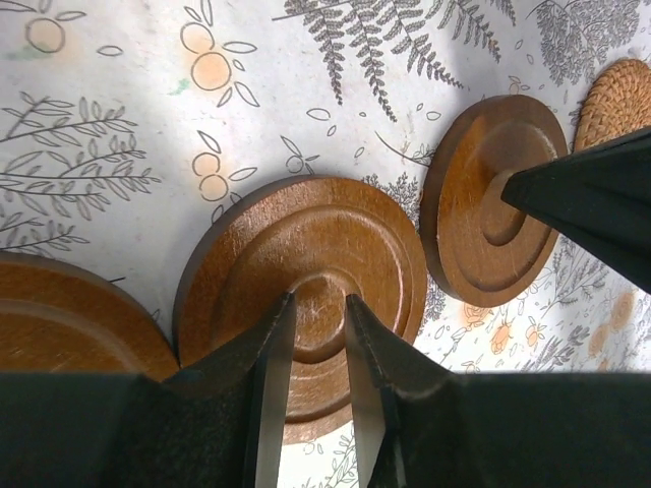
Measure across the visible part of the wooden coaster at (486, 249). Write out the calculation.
Real span ≈ 10.4 cm
Edge pixels: (479, 306), (502, 97)
Span in pixels = √((502 - 479)² + (306 - 97)²) = 210 px
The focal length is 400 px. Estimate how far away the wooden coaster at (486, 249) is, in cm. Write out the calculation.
Depth = focal length × real span / span in pixels = 400 × 10.4 / 210 = 19.8 cm
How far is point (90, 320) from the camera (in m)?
0.114
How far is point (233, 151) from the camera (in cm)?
13.4
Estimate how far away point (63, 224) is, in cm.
11.2
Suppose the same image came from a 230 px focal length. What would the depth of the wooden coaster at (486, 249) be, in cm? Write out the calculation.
Depth = focal length × real span / span in pixels = 230 × 10.4 / 210 = 11.4 cm
